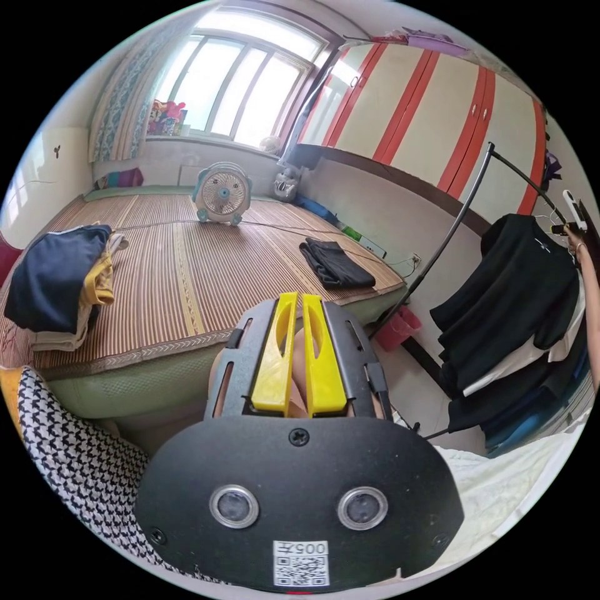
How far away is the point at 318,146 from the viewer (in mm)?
1302

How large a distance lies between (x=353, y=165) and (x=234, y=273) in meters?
1.885

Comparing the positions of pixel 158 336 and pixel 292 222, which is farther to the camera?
pixel 292 222

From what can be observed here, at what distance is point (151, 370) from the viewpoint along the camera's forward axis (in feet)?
0.996

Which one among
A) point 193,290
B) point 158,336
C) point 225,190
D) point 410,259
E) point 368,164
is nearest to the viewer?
point 158,336

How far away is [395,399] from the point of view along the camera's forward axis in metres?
1.199

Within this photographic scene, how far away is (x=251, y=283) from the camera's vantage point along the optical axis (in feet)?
2.112

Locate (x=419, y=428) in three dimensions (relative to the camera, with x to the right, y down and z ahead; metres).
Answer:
(0.986, 1.046, 1.037)

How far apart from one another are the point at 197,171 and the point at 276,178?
981 millimetres

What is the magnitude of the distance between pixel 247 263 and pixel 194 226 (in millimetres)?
427

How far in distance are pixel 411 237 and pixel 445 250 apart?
35.7cm

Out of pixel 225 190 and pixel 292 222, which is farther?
pixel 292 222

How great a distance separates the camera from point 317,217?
1.857 m

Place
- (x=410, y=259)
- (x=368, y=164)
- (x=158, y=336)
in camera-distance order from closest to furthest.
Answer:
(x=158, y=336)
(x=368, y=164)
(x=410, y=259)

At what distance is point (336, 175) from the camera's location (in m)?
1.817

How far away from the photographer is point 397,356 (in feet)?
5.261

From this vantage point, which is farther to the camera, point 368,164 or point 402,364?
point 402,364

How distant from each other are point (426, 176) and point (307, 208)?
1442 mm

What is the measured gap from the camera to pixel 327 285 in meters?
0.788

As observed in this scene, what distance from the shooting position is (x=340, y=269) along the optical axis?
90.6 cm

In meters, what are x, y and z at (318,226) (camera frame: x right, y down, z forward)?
(0.162, -0.731, 1.587)

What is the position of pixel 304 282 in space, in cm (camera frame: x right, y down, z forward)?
(1.4, -9.0, 77.8)

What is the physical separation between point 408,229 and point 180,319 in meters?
1.889
